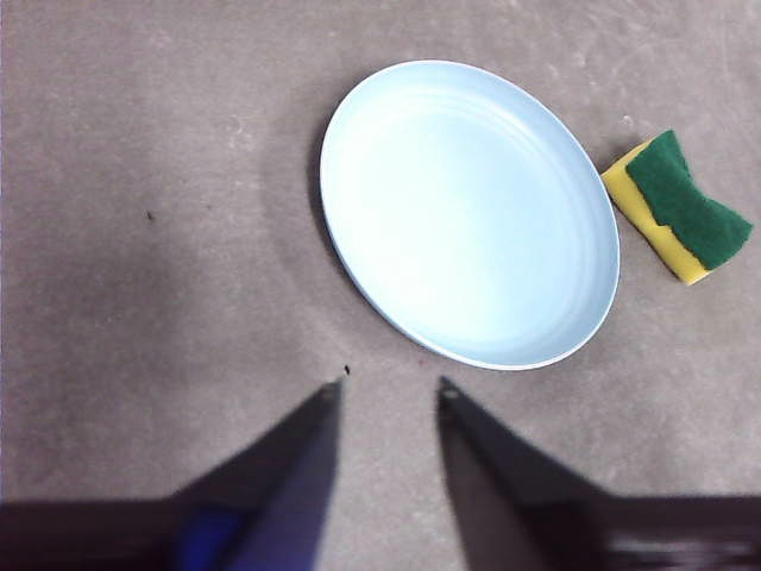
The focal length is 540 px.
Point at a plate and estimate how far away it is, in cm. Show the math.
Pixel: (469, 213)
Endpoints: (348, 95), (590, 337)
Size in pixels = √((590 − 348)² + (337 − 95)²) = 342 px
Real size ≈ 20.2 cm
Depth = focal length × real size ÷ size in pixels = 540 × 20.2 ÷ 342 = 31.9 cm
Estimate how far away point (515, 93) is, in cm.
37.1
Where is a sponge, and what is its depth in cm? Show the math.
Pixel: (693, 231)
Endpoints: (630, 151), (723, 261)
Size in pixels = √((723 − 630)² + (261 − 151)²) = 144 px
Real size ≈ 10.1 cm
Depth = focal length × real size ÷ size in pixels = 540 × 10.1 ÷ 144 = 37.9 cm
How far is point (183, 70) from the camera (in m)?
0.306
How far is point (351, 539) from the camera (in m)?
0.255
